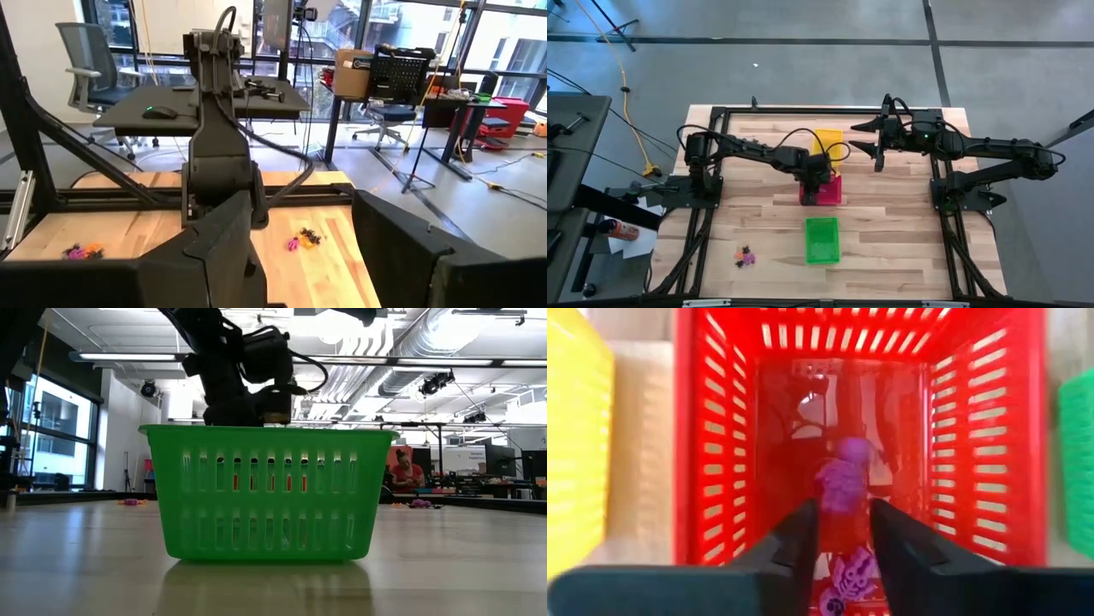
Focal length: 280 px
Q: in the gripper frame, how should the end effector translate to align with the red basket @ (974, 437), in metres? Answer in JSON. Use signs: + is right and down. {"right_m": 0.05, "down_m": -0.03}
Along the approach vector, what's the offset from the TCP to the blurred purple trinket @ (842, 480), in metres? Answer in JSON. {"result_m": 0.03}
